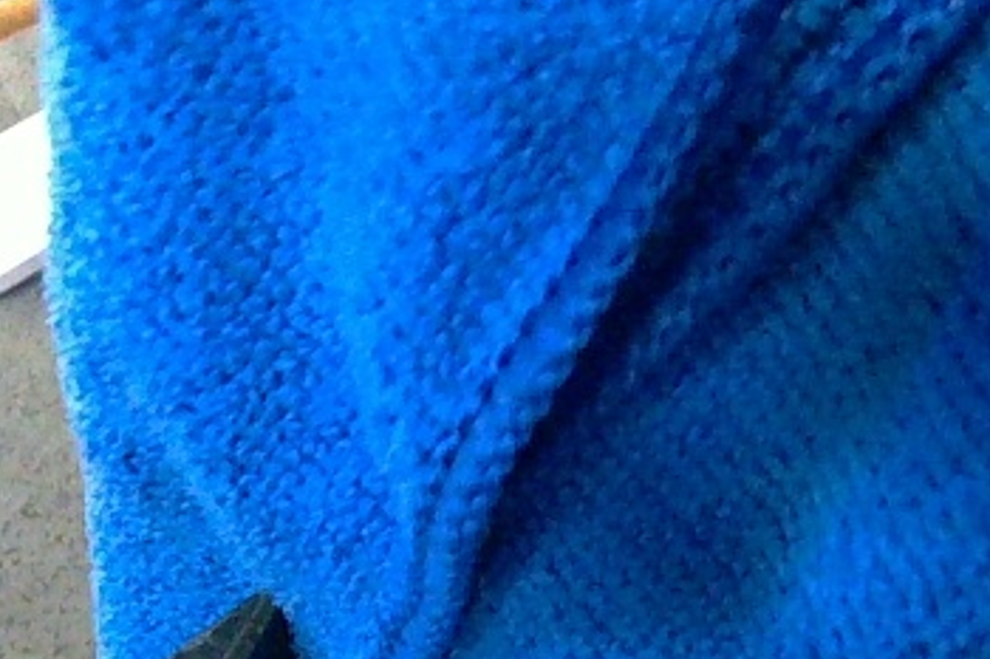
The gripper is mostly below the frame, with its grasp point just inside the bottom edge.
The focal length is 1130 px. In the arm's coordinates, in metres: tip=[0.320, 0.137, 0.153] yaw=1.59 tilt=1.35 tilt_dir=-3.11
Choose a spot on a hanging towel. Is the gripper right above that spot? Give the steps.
Hanging towel: pixel (736, 309)
Spot straight below the gripper: (740, 628)
Offset right in the image ≈ 0.000 m
Offset up in the image ≈ -0.003 m
Image right, in the arm's axes = (cos(yaw), sin(yaw)) = (cos(1.59), sin(1.59)) = (-0.019, 1.000)
Image up, in the arm's axes = (-sin(yaw), cos(yaw)) = (-1.000, -0.019)
Move = offset right × image right + offset up × image up = 0.000 × (-0.019, 1.000) + (-0.003) × (-1.000, -0.019) = (0.003, 0.000) m
Target = tip + move = (0.320, 0.137) + (0.003, 0.000) = (0.323, 0.137) m
Distance to move = √(0.003² + 0.000²) = 0.003 m
Lined up (within 0.02 m)? 0.003 < 0.02, so yes
